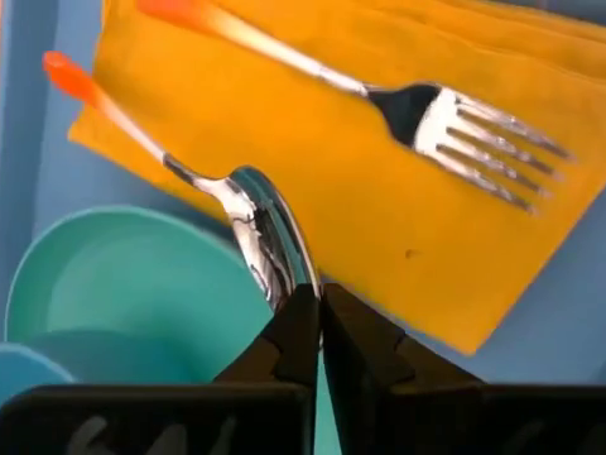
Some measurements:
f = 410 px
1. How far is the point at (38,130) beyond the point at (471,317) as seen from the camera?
0.090 meters
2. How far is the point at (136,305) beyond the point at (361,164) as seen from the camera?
0.070 meters
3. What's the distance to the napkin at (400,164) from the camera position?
0.159 meters
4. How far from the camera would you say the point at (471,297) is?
0.156 meters
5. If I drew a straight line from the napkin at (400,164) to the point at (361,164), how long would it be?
0.015 meters
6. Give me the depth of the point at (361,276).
0.173 meters
